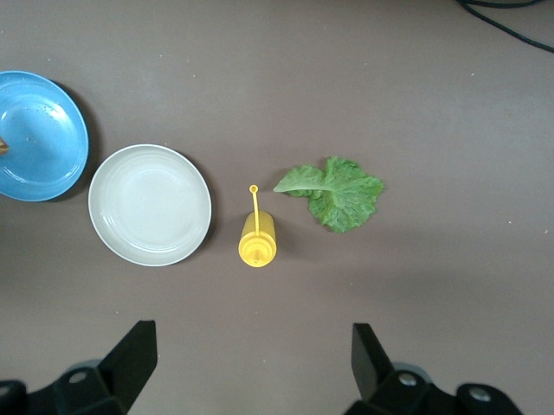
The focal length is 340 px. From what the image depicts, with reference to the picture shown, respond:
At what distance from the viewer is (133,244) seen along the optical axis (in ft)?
1.837

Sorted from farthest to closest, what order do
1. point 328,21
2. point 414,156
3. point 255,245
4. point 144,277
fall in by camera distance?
point 144,277 → point 414,156 → point 328,21 → point 255,245

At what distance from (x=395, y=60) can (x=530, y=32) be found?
20.4 cm

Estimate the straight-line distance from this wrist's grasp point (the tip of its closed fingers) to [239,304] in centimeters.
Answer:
44.3

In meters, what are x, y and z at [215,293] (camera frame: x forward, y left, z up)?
(0.586, 0.112, -0.148)

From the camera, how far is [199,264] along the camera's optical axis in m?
0.576

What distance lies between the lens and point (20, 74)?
499 millimetres

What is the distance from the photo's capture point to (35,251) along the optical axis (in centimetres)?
57.4

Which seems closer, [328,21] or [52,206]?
[328,21]

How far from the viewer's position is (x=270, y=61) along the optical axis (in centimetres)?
51.3

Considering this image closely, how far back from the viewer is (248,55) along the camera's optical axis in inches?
20.15

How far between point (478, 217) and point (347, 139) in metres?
0.256

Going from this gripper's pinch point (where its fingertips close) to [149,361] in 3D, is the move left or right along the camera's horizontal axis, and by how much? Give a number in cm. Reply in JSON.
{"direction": "left", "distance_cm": 4.5}

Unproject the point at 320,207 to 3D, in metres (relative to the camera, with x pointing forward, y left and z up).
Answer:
(0.549, -0.068, 0.001)

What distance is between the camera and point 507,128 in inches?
20.77

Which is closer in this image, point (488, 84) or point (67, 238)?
point (488, 84)

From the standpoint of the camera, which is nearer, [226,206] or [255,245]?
[255,245]

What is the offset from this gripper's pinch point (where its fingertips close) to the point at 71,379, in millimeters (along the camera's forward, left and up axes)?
(-61, 54, 7)

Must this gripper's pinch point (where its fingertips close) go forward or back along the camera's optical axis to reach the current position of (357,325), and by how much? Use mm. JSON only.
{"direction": "back", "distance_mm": 24}

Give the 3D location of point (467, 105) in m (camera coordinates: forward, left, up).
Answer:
(0.522, -0.295, 0.163)

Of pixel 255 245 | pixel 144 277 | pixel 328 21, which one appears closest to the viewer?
pixel 255 245

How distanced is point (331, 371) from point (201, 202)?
386mm

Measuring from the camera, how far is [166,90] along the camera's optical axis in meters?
0.523

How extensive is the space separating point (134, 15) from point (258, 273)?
45.2cm

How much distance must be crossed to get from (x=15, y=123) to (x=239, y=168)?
35.9 cm

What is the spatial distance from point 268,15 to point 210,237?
14.21 inches

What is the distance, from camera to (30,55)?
0.515 metres
